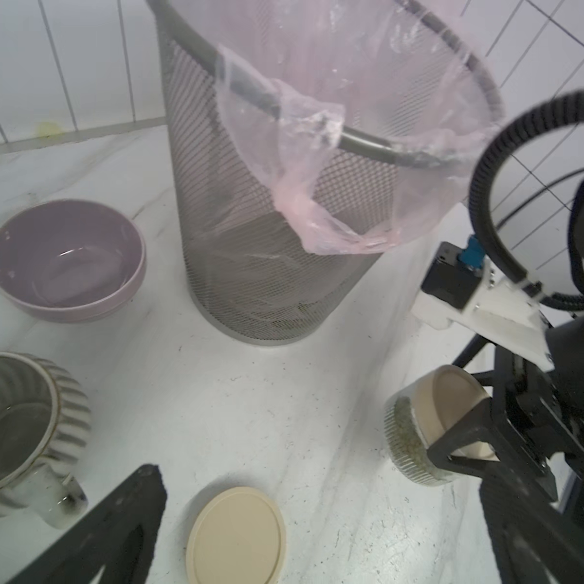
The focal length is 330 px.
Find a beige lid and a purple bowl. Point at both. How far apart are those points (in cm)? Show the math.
Beige lid: at (235, 552), depth ~ 25.9 cm
Purple bowl: at (66, 254), depth ~ 32.6 cm
Offset across the image ~ 29.3 cm
Depth offset = 32.6 - 25.9 = 6.7 cm
Total distance = sqrt(offset across the image**2 + depth offset**2) = sqrt(29.3**2 + 6.7**2) = 30.1 cm
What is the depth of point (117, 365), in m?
0.310
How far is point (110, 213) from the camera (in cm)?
32.3
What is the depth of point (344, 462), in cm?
33.8
